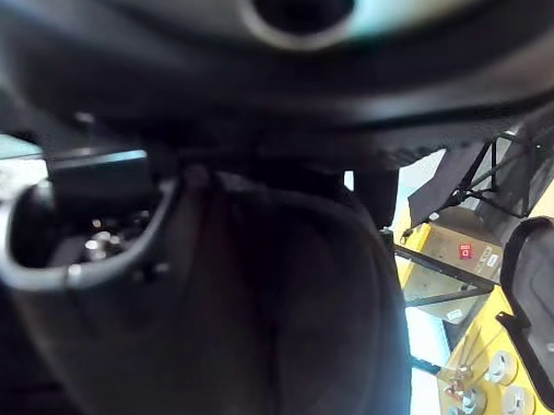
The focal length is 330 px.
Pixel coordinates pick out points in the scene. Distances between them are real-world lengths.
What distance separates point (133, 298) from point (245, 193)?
1.24 inches

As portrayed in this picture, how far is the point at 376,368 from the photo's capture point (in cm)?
8.4

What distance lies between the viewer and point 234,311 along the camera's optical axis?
2.53 inches

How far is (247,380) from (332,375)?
0.03m

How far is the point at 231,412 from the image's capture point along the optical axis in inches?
2.61

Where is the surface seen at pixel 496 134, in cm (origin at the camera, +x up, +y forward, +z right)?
(1.5, 7.1, 4.6)

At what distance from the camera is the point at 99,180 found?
5.5 centimetres

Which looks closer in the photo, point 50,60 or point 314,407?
point 50,60

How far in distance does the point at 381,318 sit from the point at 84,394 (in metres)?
0.07

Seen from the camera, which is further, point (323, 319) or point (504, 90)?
point (323, 319)

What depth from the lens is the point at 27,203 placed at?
53 millimetres

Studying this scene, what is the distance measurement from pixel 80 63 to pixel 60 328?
0.04m

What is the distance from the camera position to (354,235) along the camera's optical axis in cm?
7.7

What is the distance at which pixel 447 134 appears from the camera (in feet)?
0.20

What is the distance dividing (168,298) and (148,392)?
2.2cm

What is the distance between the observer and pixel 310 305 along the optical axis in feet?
0.26

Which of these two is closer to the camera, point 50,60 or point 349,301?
point 50,60

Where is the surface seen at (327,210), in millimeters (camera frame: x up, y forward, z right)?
(-1, 74, 11)

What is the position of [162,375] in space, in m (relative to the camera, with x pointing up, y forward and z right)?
(-0.031, 0.058, -0.021)

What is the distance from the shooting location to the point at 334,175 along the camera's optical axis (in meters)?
0.08
